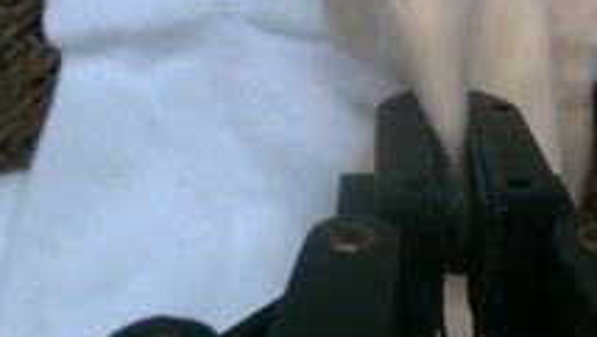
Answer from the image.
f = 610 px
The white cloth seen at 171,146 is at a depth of 0.151 m.
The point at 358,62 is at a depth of 0.141 m.
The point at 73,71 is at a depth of 0.152 m.
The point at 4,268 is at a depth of 0.151 m.
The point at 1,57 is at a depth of 0.159 m.
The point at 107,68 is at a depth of 0.151 m.
